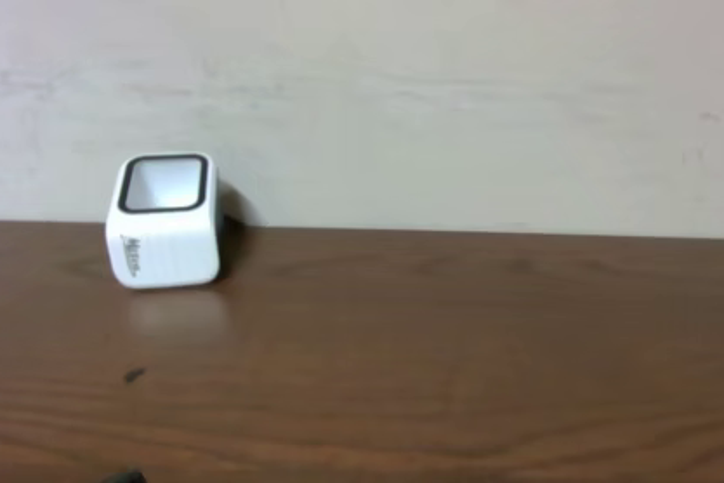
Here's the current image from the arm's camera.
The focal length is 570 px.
Query: Give your best guess for how wide the white barcode scanner at (164, 211) is. I need it in inches.
Result: About 3.5in
